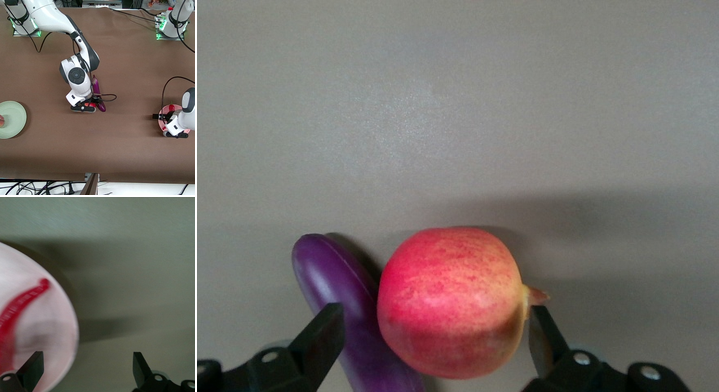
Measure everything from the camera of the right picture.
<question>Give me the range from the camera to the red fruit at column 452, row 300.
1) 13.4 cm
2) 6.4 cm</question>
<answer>1</answer>
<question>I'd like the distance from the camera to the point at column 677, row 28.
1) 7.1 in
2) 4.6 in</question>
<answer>1</answer>
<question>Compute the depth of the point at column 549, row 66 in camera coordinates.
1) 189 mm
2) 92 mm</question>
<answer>1</answer>
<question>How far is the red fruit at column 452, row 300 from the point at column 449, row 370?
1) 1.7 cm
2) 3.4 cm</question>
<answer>2</answer>
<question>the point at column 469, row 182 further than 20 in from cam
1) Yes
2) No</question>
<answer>2</answer>
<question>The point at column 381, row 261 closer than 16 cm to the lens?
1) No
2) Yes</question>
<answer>1</answer>
